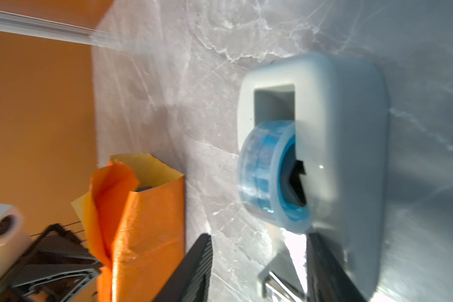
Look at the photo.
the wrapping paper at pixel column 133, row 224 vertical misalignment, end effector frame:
9.5 centimetres down
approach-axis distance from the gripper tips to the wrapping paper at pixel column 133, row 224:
8.9 centimetres
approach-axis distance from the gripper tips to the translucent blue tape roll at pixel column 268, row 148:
0.8 centimetres
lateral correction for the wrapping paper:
left
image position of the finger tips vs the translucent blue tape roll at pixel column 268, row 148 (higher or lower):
lower
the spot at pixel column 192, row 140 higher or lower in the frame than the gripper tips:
higher
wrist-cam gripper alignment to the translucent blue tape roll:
0.3 centimetres to the right, then 4.3 centimetres up
